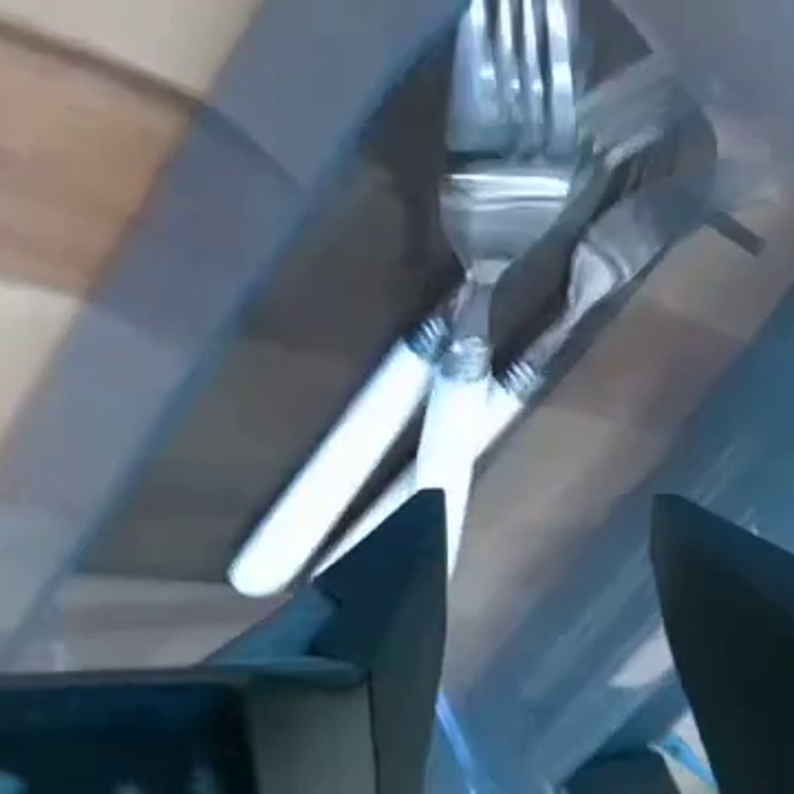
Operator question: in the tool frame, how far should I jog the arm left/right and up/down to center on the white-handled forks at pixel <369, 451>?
4.4 cm left, then 2.1 cm down

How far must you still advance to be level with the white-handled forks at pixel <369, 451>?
approx. 7.1 cm

